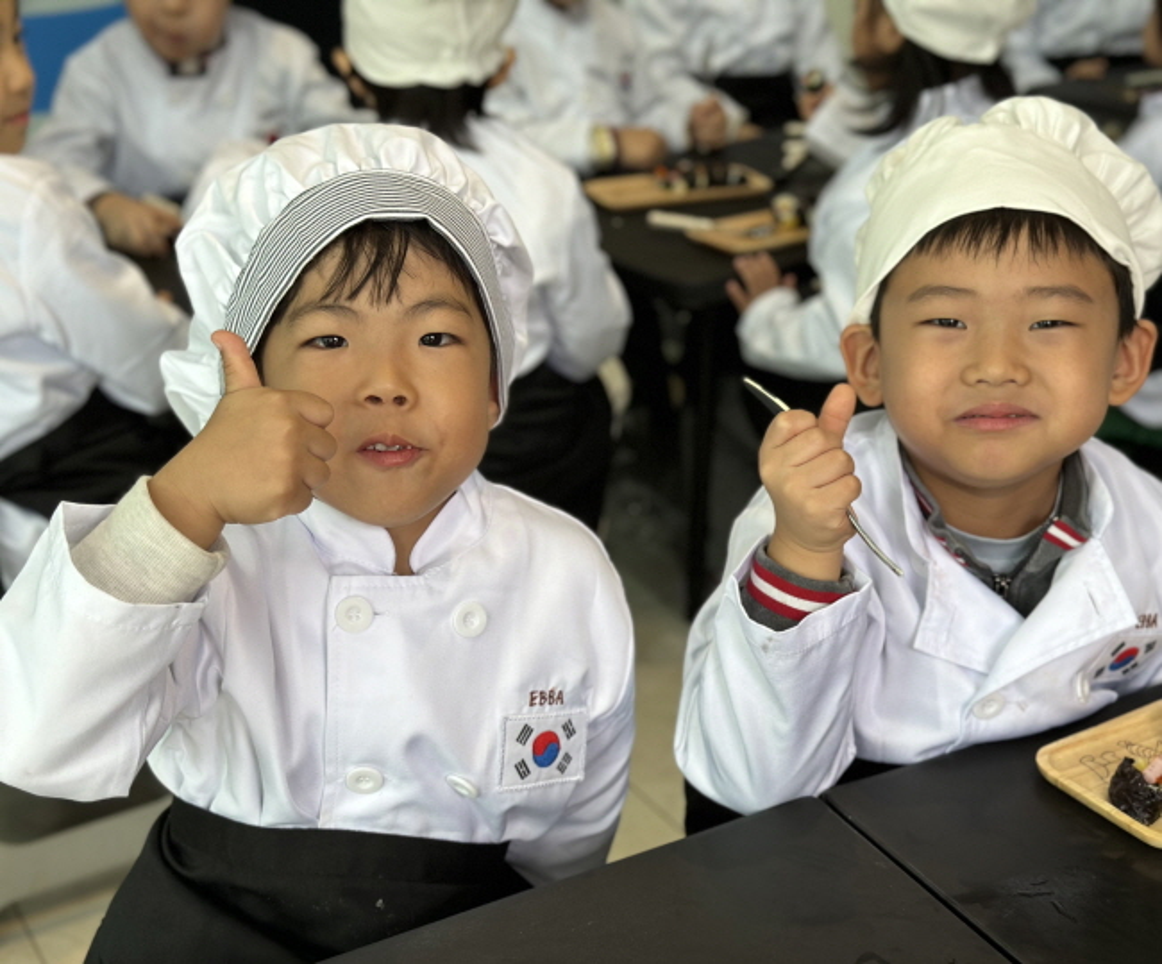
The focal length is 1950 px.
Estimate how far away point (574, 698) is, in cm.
121.9
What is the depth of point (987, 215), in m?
1.221
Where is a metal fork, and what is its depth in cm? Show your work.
Location: (851, 515)
Edges: (751, 378), (896, 575)
Apparent size = √((896 − 751)² + (575 − 378)²) = 245 px
Real size ≈ 14.5 cm
Distance = focal length × real size / apparent size = 1950 × 14.5 / 245 = 115.4 cm
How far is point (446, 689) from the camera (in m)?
1.180
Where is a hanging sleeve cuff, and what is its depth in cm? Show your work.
Location: (145, 555)
Edges: (83, 539), (220, 571)
Apparent size = √((220 − 83)² + (571 − 539)²) = 141 px
Real size ≈ 7.3 cm
Distance = focal length × real size / apparent size = 1950 × 7.3 / 141 = 101.0 cm
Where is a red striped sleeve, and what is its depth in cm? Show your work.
Location: (785, 594)
Edges: (748, 582), (828, 605)
Apparent size = √((828 − 748)² + (605 − 582)²) = 83 px
Real size ≈ 4.8 cm
Distance = focal length × real size / apparent size = 1950 × 4.8 / 83 = 112.8 cm
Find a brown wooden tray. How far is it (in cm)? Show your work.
Location: (665, 197)
Edges: (587, 194), (773, 186)
Apparent size = √((773 − 587)² + (194 − 186)²) = 186 px
Real size ≈ 21.7 cm
Distance = focal length × real size / apparent size = 1950 × 21.7 / 186 = 227.5 cm
